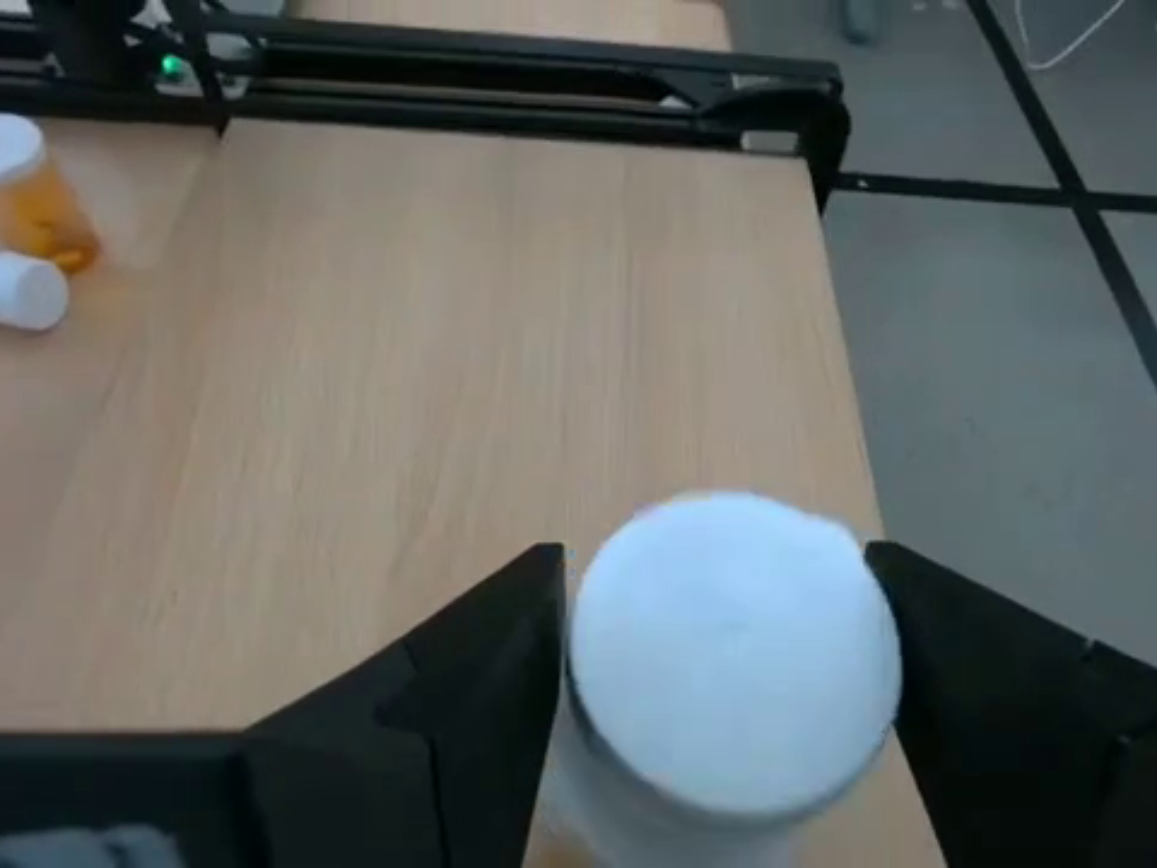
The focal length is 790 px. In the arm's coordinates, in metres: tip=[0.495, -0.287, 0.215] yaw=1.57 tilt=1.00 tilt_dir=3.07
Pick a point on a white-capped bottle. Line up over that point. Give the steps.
White-capped bottle: pixel (733, 652)
Where the gripper would land: (714, 571)
Error right in the picture ≈ -0.002 m
Error up in the picture ≈ -0.018 m
Picture right, in the arm's axes = (cos(yaw), sin(yaw)) = (cos(1.57), sin(1.57)) = (0.001, 1.000)
Picture up, in the arm's axes = (-sin(yaw), cos(yaw)) = (-1.000, 0.001)
Move = error right · picture right + error up · picture up = -0.002 · (0.001, 1.000) + (-0.018) · (-1.000, 0.001) = (0.018, -0.002) m
New position = tip + move = (0.495, -0.287) + (0.018, -0.002) = (0.513, -0.289) m
Length of the move = √(0.018² + (-0.002)²) = 0.018 m
Lined up before the move (within 0.02 m)? 0.018 < 0.02, so yes
